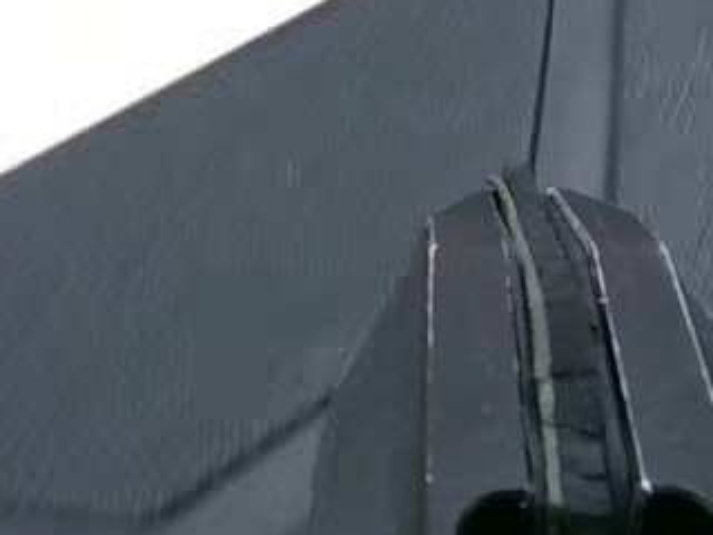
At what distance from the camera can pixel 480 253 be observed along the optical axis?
7.3 centimetres

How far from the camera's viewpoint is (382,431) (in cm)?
6.1

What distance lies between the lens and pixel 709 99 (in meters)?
0.111

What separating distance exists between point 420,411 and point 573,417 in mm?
11

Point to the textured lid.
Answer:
(217, 286)

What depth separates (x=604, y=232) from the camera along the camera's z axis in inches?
2.91

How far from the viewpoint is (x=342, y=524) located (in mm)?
57

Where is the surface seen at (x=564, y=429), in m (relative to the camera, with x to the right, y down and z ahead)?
(0.014, 0.011, 0.059)

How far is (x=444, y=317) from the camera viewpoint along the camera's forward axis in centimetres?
6.6

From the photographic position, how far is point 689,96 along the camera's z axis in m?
0.112

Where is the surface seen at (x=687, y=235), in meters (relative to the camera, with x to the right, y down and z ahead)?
(0.040, -0.004, 0.101)

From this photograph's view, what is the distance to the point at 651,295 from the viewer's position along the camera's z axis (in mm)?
67
